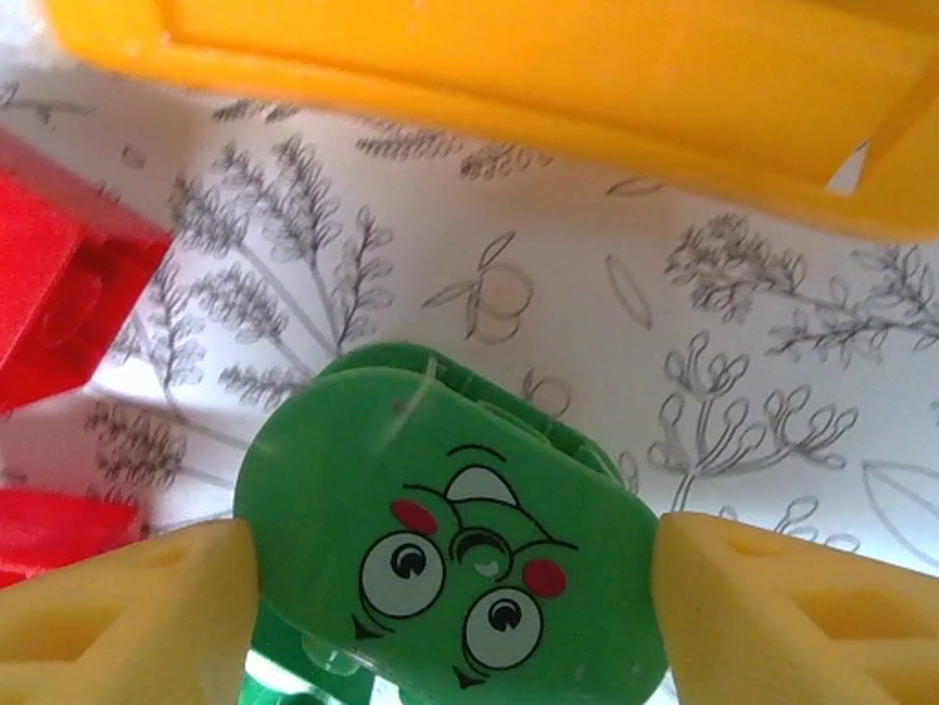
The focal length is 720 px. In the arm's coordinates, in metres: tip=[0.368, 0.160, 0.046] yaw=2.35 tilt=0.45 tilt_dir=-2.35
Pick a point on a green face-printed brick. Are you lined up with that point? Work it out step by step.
Green face-printed brick: pixel (407, 444)
Going straight down, the gripper lands at: (457, 550)
Error right in the picture ≈ -0.006 m
Error up in the picture ≈ 0.013 m
Picture right, in the arm's axes = (cos(yaw), sin(yaw)) = (cos(2.35), sin(2.35)) = (-0.703, 0.711)
Picture up, in the arm's axes = (-sin(yaw), cos(yaw)) = (-0.711, -0.703)
Move = error right × picture right + error up × picture up = -0.006 × (-0.703, 0.711) + 0.013 × (-0.711, -0.703) = (-0.005, -0.013) m
Target = tip + move = (0.368, 0.160) + (-0.005, -0.013) = (0.363, 0.147) m
Distance to move = √((-0.005)² + (-0.013)²) = 0.014 m
Lined up (within 0.02 m)? 0.014 < 0.02, so yes
